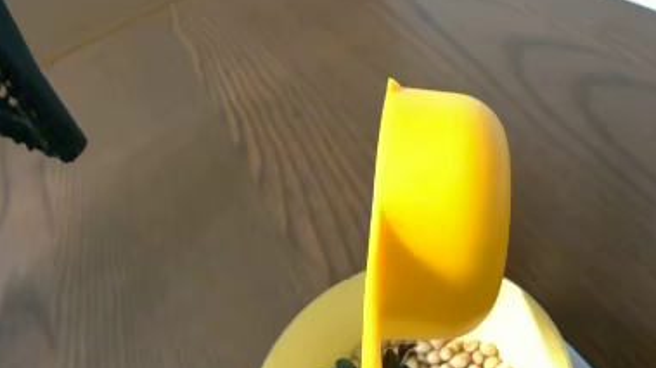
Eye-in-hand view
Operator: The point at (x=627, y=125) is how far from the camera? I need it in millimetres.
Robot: Close to 370 millimetres.
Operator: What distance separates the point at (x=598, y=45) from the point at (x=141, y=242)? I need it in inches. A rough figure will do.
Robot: Somewhere around 16 inches.
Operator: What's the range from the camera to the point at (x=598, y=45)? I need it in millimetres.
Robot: Roughly 445 millimetres.
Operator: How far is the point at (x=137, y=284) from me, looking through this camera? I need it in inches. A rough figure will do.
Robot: Approximately 17 inches.
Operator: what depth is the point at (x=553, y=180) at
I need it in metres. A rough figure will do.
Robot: Around 0.36 metres.
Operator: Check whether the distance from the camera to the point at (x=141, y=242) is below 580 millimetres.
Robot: Yes.
